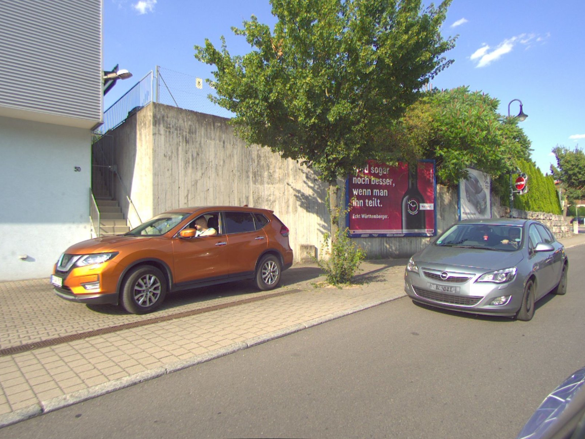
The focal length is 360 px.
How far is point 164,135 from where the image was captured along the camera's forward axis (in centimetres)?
943

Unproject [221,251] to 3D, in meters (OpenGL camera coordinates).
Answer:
(-1.27, -0.55, -6.39)

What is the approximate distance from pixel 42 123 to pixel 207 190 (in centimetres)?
464

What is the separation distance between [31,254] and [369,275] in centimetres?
859

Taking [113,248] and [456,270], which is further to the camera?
[456,270]

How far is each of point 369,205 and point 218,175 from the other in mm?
5444

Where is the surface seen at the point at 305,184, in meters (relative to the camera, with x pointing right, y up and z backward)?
(0.41, 1.11, -12.15)

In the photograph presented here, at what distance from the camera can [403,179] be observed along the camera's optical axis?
13394 mm

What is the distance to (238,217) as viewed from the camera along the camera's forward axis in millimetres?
8610

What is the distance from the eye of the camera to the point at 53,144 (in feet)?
30.6

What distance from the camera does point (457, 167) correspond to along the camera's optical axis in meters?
13.7

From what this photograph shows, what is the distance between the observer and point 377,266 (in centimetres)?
1065

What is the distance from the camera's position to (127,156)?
35.0ft

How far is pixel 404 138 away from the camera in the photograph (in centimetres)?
1299

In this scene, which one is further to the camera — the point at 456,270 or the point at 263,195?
the point at 263,195

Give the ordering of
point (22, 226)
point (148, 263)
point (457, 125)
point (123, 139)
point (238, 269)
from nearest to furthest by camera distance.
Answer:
1. point (148, 263)
2. point (238, 269)
3. point (22, 226)
4. point (123, 139)
5. point (457, 125)

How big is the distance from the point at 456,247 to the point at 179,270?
4582 millimetres

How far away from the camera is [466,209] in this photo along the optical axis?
14.7 metres

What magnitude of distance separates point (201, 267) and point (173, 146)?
474 centimetres

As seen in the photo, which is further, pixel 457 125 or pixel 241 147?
pixel 457 125

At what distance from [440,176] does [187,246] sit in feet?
36.9

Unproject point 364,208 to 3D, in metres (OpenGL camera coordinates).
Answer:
(2.49, 0.38, -12.83)

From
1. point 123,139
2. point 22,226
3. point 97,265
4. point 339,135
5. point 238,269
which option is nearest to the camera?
point 97,265
